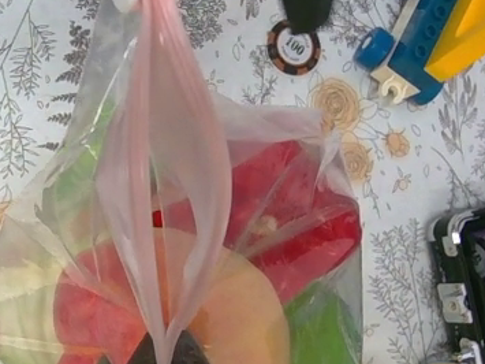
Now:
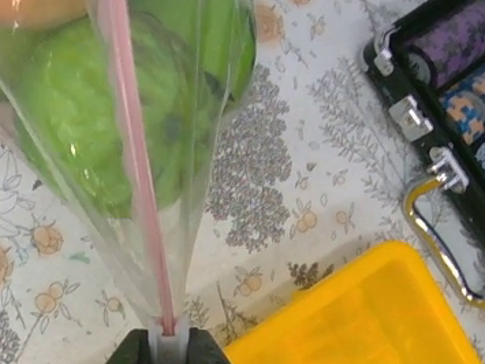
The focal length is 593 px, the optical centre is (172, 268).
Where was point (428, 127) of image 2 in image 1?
[468, 319]
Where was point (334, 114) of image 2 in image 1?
[386, 268]
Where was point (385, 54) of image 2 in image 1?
[455, 237]
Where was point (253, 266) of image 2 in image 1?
out of view
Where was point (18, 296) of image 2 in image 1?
hidden
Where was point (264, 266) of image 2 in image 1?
out of view
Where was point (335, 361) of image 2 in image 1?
out of view
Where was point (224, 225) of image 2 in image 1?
hidden
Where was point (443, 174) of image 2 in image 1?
out of view
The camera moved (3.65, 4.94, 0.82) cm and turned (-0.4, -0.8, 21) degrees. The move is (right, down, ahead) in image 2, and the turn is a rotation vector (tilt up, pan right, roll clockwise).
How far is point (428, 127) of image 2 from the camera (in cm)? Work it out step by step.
In image 1: (468, 319)
Lens distortion: small
Without the rotation = (468, 319) rotated by (0.4, 0.8, -21) degrees = (476, 204)
Disparity in y = 204 - 127 = 77 px
Pixels from centre = 204 - 268 = -64 px
Depth = (focal length * move down - pixels from centre * move ahead) / disparity = (593 * 4.94 - (-64) * 0.82) / 77 = (2929.42 - (-52.48)) / 77 = 2981.9 / 77 = 38.7 cm
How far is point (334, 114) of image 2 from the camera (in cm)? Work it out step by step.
In image 1: (386, 268)
Lens distortion: small
Without the rotation = (386, 268) rotated by (0.4, 0.8, -21) degrees = (380, 185)
Disparity in y = 185 - 114 = 71 px
Pixels from centre = 185 - 268 = -83 px
Depth = (focal length * move down - pixels from centre * move ahead) / disparity = (593 * 4.94 - (-83) * 0.82) / 71 = (2929.42 - (-68.06)) / 71 = 2997.48 / 71 = 42.2 cm
